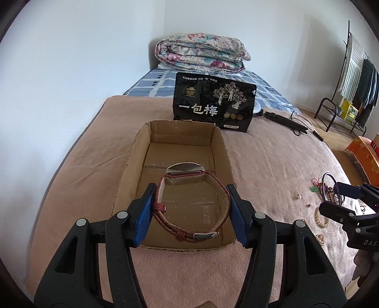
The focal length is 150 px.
Between the black snack bag located at (214, 104) and the red-strapped wristwatch located at (190, 204), the more distant from the lens is the black snack bag.
As the crow flies, the bed located at (272, 166) to the black snack bag located at (214, 104) is 23.5 cm.
The camera is separated from the bed located at (272, 166) by 33.6 cm.
